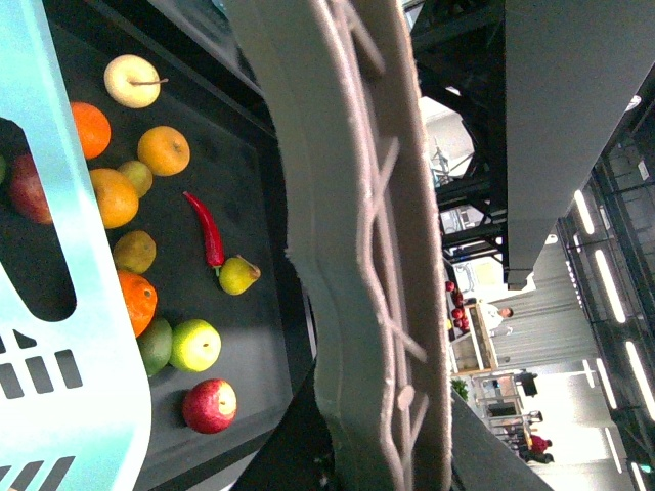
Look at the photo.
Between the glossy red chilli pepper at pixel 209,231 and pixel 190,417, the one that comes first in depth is pixel 190,417.
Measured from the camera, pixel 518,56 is 29 centimetres away.
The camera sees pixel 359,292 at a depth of 6 centimetres.
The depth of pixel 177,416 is 61 centimetres.
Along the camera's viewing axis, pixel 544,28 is 26 centimetres out.
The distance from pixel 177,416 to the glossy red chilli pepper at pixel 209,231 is 32 centimetres.
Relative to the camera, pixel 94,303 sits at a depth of 20 centimetres.
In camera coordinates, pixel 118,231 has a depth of 60 centimetres.
